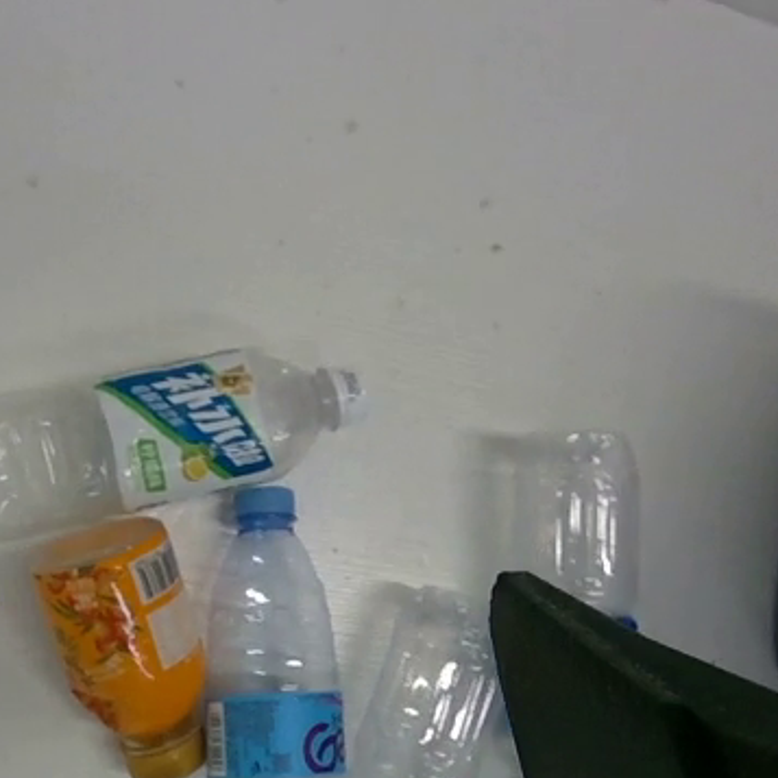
Q1. Which side of the orange bottle near x=118, y=613 are the gripper jaws on in the image, right or left?
A: right B: left
A1. A

Q2. Moving the blue-capped bottle near x=273, y=696 horizontally to reach the orange bottle near x=118, y=613: right or left?
A: left B: right
A2. A

